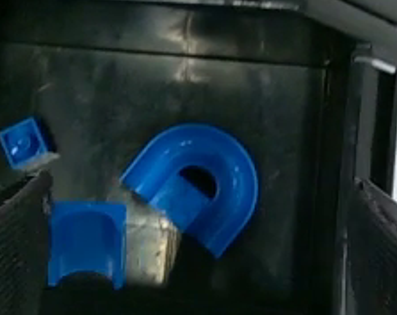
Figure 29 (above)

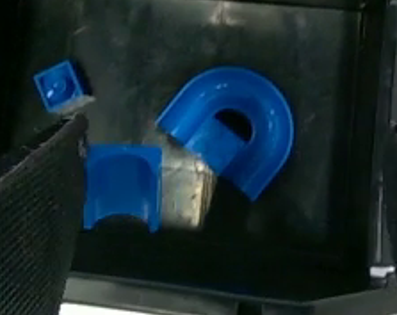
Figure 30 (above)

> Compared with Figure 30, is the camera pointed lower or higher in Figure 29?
higher
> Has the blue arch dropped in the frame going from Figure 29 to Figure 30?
no
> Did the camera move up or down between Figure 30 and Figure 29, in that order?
up
